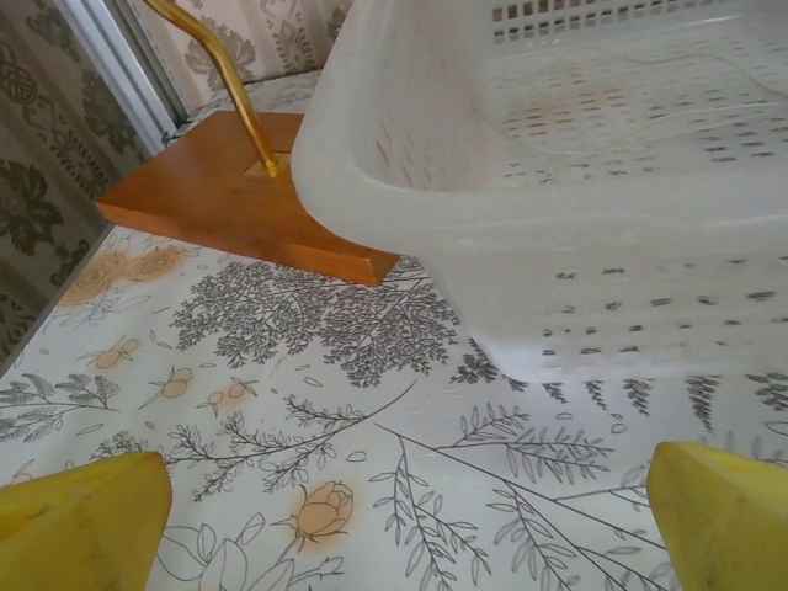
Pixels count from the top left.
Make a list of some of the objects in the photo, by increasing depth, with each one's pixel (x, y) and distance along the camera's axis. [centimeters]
1. white plastic basket: [596, 188], 7.3 cm
2. wooden stand with gold rod: [227, 185], 28.4 cm

